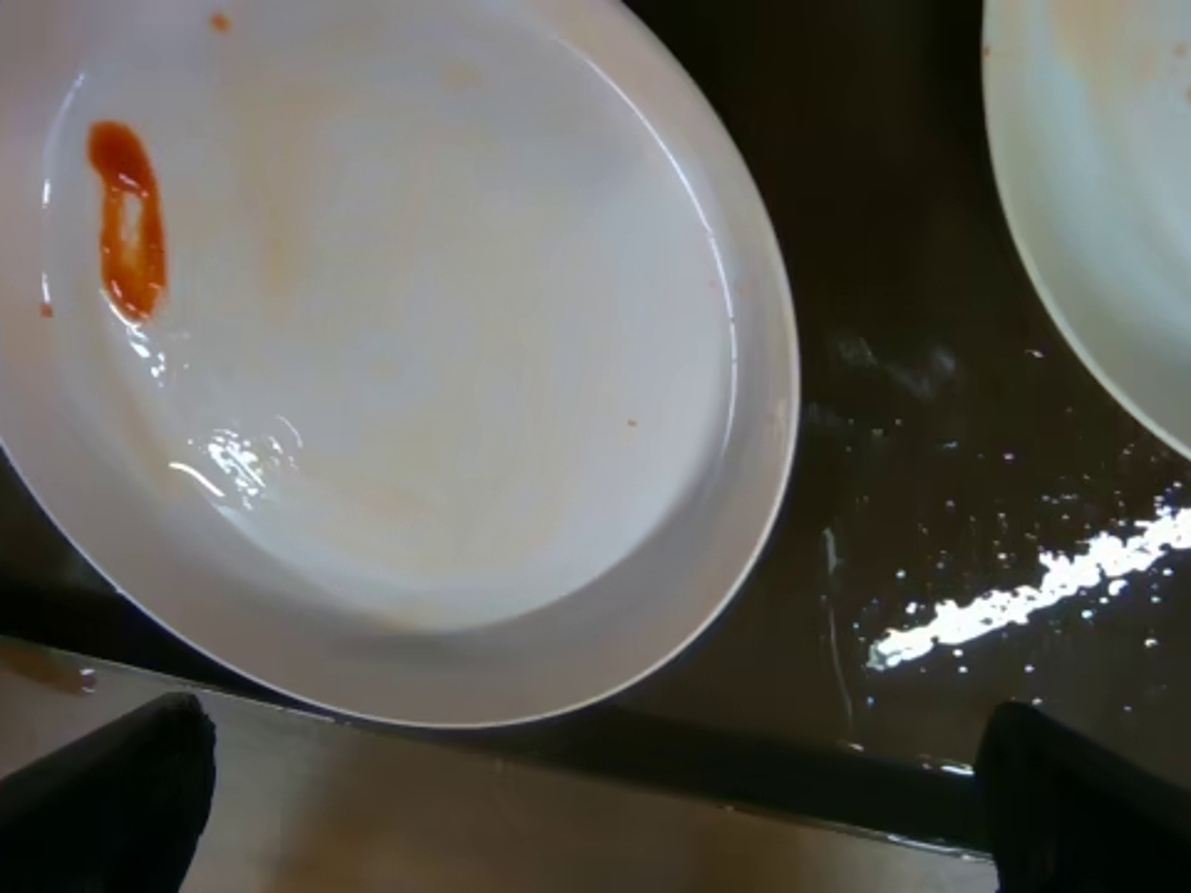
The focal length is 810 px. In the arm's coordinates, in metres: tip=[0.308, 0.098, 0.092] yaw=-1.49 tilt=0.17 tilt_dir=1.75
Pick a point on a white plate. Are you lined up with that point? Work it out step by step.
White plate: pixel (413, 462)
Going straight down, the gripper lands at: (666, 412)
Error right in the image ≈ -0.063 m
Error up in the image ≈ -0.019 m
Image right, in the arm's axes = (cos(yaw), sin(yaw)) = (cos(-1.49), sin(-1.49)) = (0.081, -0.997)
Image up, in the arm's axes = (-sin(yaw), cos(yaw)) = (0.997, 0.081)
Move = error right × image right + error up × image up = -0.063 × (0.081, -0.997) + (-0.019) × (0.997, 0.081) = (-0.024, 0.061) m
New position = tip + move = (0.308, 0.098) + (-0.024, 0.061) = (0.284, 0.159) m
Length of the move = √((-0.024)² + 0.061²) = 0.066 m
Lined up (within 0.02 m)? 0.066 ≥ 0.02, so no
